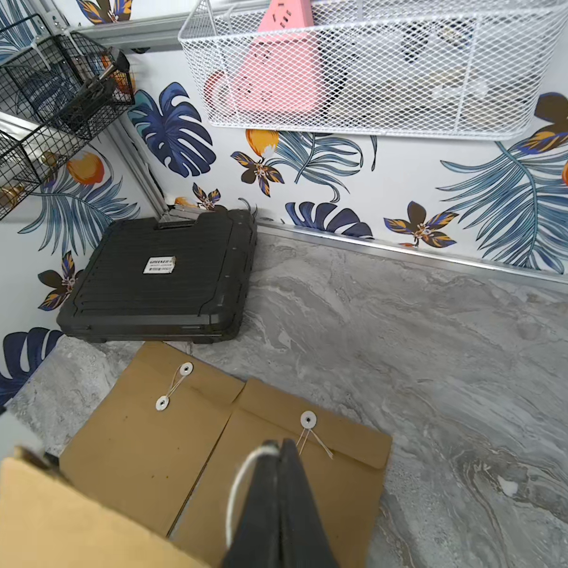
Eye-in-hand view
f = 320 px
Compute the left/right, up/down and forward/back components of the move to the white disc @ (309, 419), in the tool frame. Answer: 4.1 cm to the right, 31.2 cm down and 28.5 cm forward
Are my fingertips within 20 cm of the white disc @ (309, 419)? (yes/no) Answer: no
